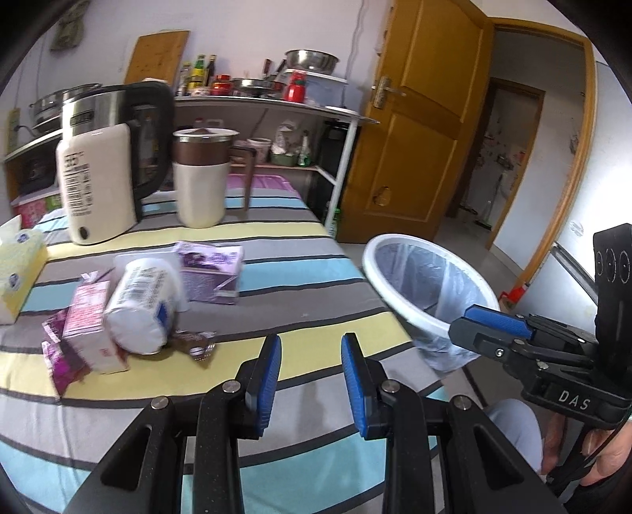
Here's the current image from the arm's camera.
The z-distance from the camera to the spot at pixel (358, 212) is 132 centimeters.
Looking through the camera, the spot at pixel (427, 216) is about 148 centimeters away.
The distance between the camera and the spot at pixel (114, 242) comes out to 25 centimeters.
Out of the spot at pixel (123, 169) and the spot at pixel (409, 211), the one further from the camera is the spot at pixel (409, 211).
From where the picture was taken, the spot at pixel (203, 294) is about 21 centimeters away.
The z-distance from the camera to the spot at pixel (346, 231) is 137 centimeters.
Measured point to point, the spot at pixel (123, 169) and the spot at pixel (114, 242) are 10 centimeters apart.
